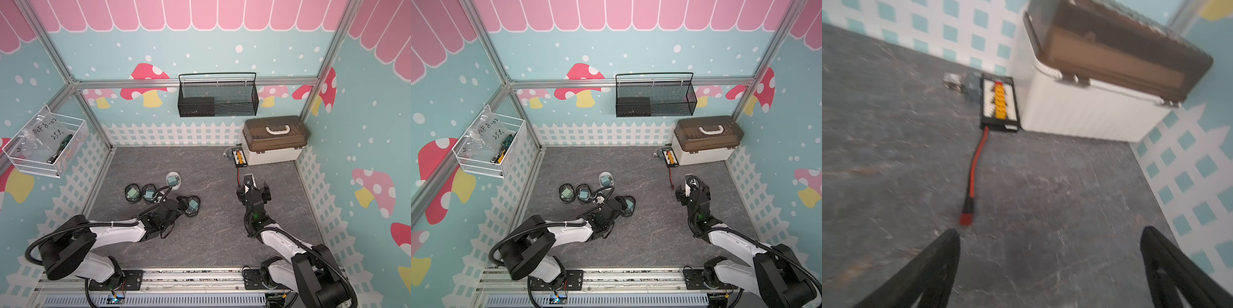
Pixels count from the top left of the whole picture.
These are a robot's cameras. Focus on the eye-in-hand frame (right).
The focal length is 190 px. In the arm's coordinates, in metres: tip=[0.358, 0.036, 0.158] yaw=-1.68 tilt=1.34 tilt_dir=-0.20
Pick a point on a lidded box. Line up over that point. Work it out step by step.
Lidded box: pixel (1088, 111)
Going straight down, the gripper lands at: (998, 304)
Offset right in the picture ≈ 0.100 m
Offset up in the picture ≈ 0.249 m
Picture right, in the arm's axes = (cos(yaw), sin(yaw)) = (cos(-1.68), sin(-1.68)) = (-0.109, -0.994)
Picture up, in the arm's axes = (-sin(yaw), cos(yaw)) = (0.994, -0.109)
Move = offset right × picture right + offset up × picture up = 0.100 × (-0.109, -0.994) + 0.249 × (0.994, -0.109) = (0.237, -0.127) m
Target = tip + move = (0.358, 0.036) + (0.237, -0.127) = (0.595, -0.091) m
Length of the move = √(0.237² + (-0.127)²) = 0.269 m
Lined up before moving (within 0.02 m)? 0.269 ≥ 0.02, so no
